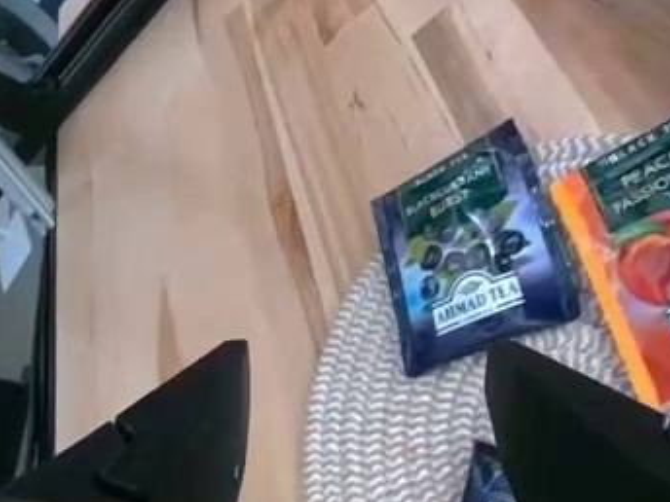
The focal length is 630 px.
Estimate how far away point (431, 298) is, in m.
0.226
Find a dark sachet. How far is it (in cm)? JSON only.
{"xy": [474, 251], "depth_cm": 21.8}
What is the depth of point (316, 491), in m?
0.243
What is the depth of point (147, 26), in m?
0.501
